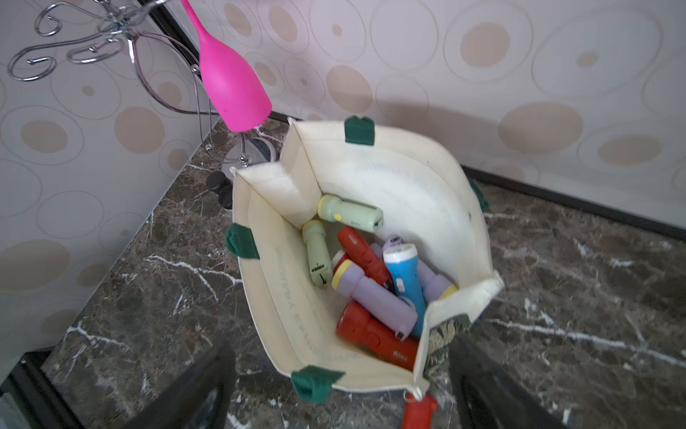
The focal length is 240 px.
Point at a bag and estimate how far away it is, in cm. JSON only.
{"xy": [384, 167], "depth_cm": 32.8}
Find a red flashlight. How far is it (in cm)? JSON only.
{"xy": [360, 254], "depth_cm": 39.0}
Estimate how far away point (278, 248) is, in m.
0.33
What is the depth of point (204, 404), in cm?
7.7
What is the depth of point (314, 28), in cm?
41.0
